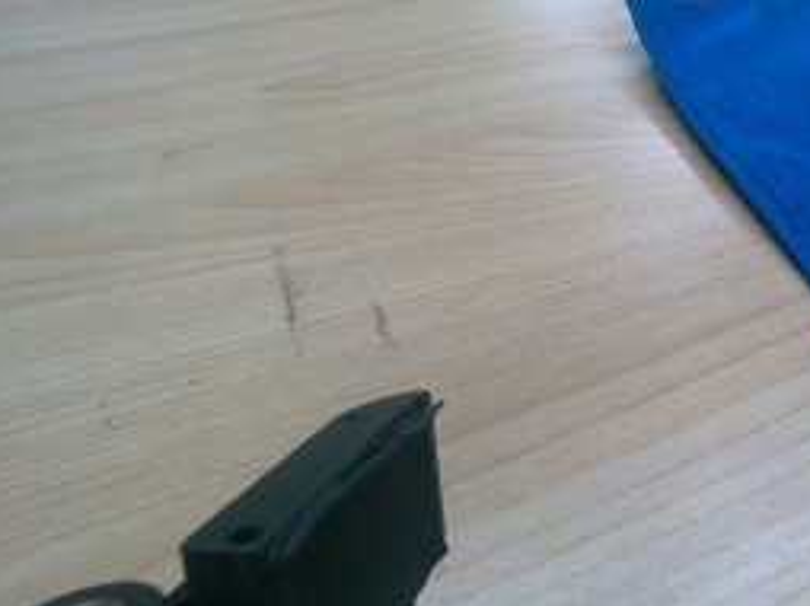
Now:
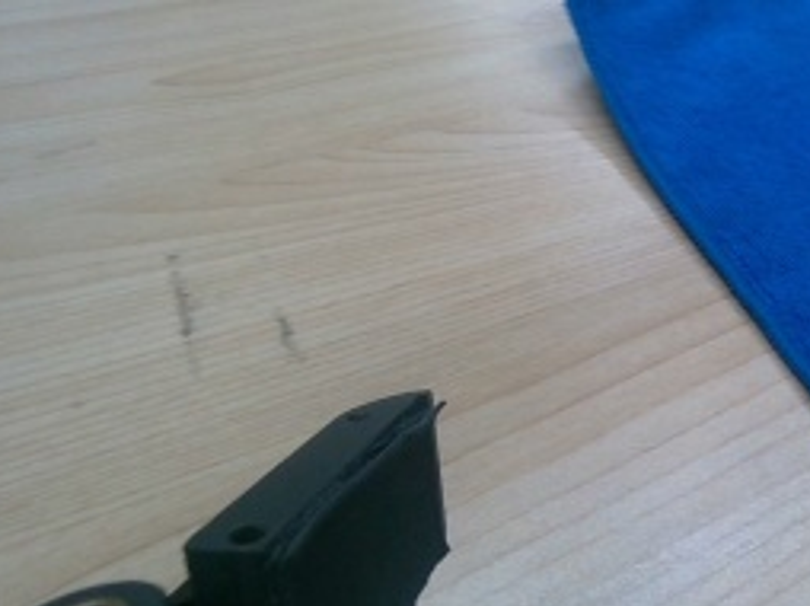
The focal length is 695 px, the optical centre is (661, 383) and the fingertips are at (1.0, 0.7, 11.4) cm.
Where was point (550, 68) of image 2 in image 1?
[627, 77]
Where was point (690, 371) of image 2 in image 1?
[769, 368]
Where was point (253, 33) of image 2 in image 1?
[351, 43]
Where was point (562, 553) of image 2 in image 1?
[644, 540]
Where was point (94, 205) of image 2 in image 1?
[209, 200]
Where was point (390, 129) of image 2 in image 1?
[476, 133]
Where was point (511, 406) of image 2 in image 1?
[593, 398]
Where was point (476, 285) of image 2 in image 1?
[559, 281]
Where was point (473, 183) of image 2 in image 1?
[556, 184]
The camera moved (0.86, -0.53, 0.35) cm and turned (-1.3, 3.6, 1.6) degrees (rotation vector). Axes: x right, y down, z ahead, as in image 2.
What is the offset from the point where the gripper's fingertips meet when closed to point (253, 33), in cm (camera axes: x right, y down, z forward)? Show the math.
Same point in image 1: (351, 43)
Lens distortion: small
With the camera's turn undone = (351, 43) rotated by (1.3, -3.6, -1.6) degrees = (283, 22)
Parallax in x = 283 - 253 = 30 px
Pixels from centre = 283 - 661 = -378 px
Depth = (focal length * move right - pixels from centre * move ahead) / parallax = (695 * 0.86 - (-378) * 0.35) / 30 = (597.7 - (-132.3)) / 30 = 730 / 30 = 24.3 cm
Right of the camera: about -14.4 cm
Down from the camera: about -12.4 cm
From the fingertips = (right, down, depth) - fingertips = (-14.4, -12.4, 24.3) - (1.0, 0.7, 11.4) = (-15.4, -13.1, 12.9) cm
Is that point where the fingertips would close? no
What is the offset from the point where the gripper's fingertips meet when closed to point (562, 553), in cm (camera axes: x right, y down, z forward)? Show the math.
Same point in image 1: (644, 540)
Lens distortion: small
With the camera's turn undone = (644, 540) rotated by (1.3, -3.6, -1.6) degrees = (605, 525)
Parallax in x = 605 - 562 = 43 px
Pixels from centre = 605 - 661 = -56 px
Depth = (focal length * move right - pixels from centre * move ahead) / parallax = (695 * 0.86 - (-56) * 0.35) / 43 = (597.7 - (-19.6)) / 43 = 617.3 / 43 = 14.4 cm
Right of the camera = (x - centre x) * depth / focal length = (562 - 661) * 14.4 / 695 = -2.1 cm
Down from the camera = (y - centre y) * depth / focal length = (553 - 383) * 14.4 / 695 = 3.5 cm
From the fingertips = (right, down, depth) - fingertips = (-2.1, 3.5, 14.4) - (1.0, 0.7, 11.4) = (-3.1, 2.8, 3.0) cm
Is that point where the fingertips would close? no
